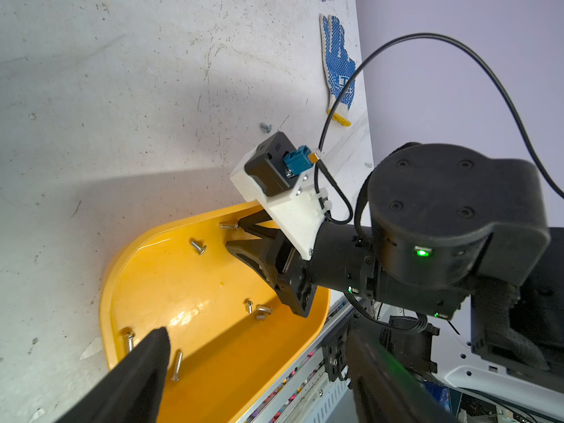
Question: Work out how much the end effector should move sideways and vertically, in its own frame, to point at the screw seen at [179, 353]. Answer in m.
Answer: 0.080 m left, then 0.136 m down

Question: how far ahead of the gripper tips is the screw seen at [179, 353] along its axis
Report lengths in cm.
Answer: approx. 8.6 cm

